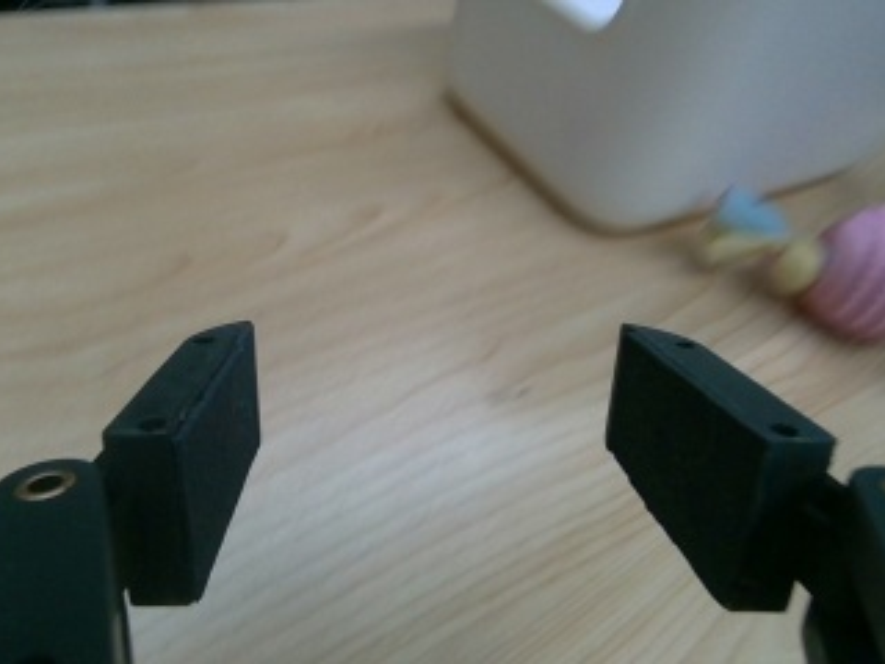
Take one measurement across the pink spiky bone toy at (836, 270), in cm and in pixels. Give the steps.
Actual span ≈ 4.9 cm
Edge pixels: (824, 327), (849, 217)
Apparent span = √((849 - 824)² + (327 - 217)²) = 113 px
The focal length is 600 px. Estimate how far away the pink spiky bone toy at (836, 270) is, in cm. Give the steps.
Distance = focal length × actual span / apparent span = 600 × 4.9 / 113 = 26.0 cm
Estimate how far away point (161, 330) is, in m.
0.223
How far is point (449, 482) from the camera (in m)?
0.201
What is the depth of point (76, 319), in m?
0.221
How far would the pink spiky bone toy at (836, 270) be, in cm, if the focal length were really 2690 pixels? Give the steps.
Distance = focal length × actual span / apparent span = 2690 × 4.9 / 113 = 116.6 cm
